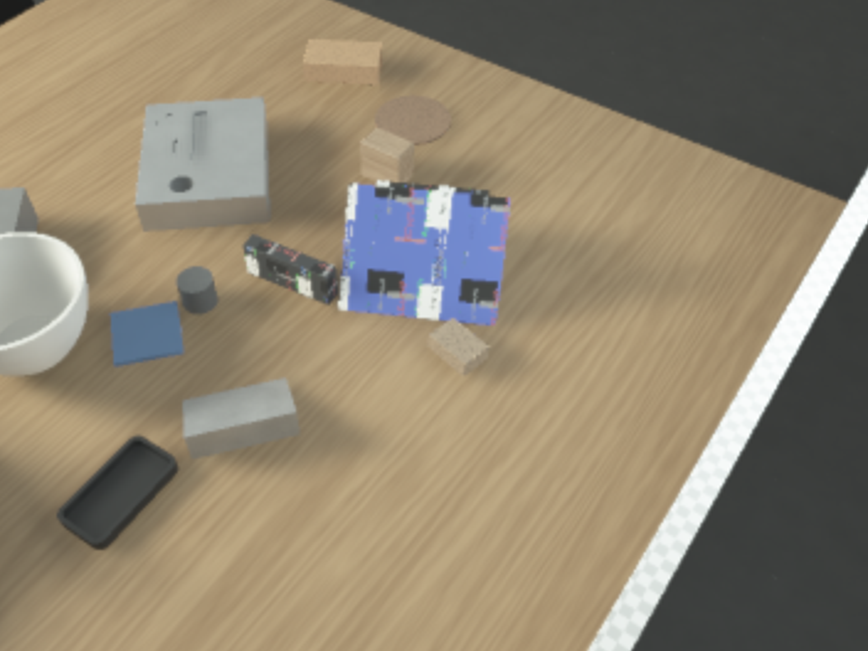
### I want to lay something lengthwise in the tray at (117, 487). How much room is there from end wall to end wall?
about 96 millimetres

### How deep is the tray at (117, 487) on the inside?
about 9 millimetres

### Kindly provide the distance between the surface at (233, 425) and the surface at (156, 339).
about 165 millimetres

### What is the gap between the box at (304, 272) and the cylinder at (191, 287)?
about 44 millimetres

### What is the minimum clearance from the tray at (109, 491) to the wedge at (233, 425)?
about 14 millimetres

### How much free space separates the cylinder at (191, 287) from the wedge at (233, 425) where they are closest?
about 108 millimetres

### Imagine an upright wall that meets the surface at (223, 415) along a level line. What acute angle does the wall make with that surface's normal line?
about 28 deg

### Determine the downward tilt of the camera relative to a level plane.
about 50 deg

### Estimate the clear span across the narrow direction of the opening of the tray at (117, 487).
about 46 millimetres

